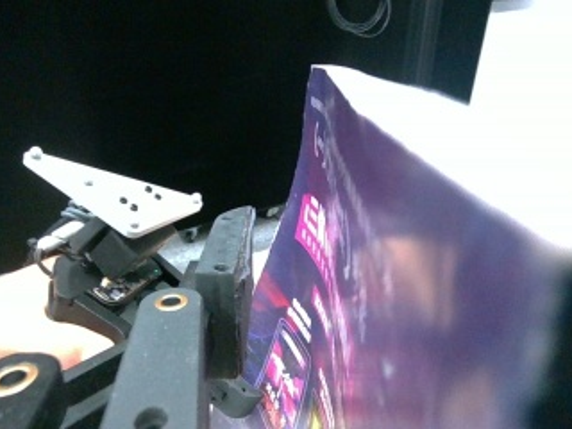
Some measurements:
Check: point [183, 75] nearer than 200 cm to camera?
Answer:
yes
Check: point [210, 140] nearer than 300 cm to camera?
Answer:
yes
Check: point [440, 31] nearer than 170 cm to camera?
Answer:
yes
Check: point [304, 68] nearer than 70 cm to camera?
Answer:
no
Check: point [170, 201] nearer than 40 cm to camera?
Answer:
yes
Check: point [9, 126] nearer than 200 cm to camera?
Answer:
yes
